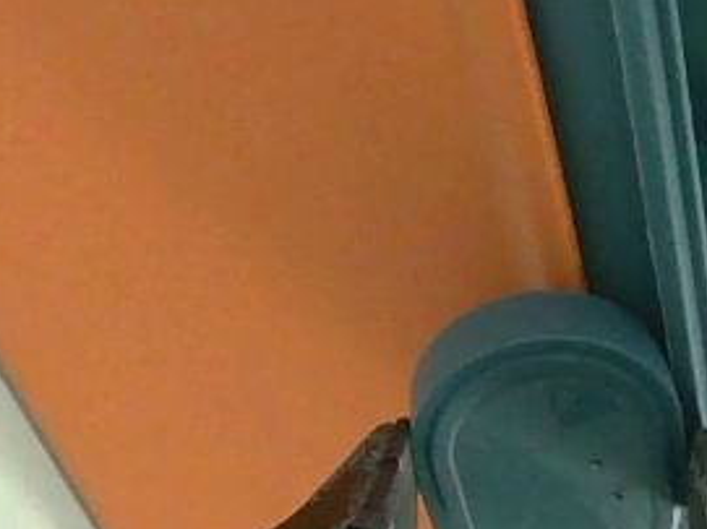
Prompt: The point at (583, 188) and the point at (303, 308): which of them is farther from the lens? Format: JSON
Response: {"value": "point at (303, 308)"}

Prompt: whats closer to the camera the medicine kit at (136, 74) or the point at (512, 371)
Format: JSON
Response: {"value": "point at (512, 371)"}

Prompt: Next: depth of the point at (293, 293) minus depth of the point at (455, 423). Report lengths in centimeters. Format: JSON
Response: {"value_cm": 2.9}

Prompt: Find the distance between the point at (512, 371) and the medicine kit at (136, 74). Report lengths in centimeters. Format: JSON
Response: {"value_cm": 6.2}

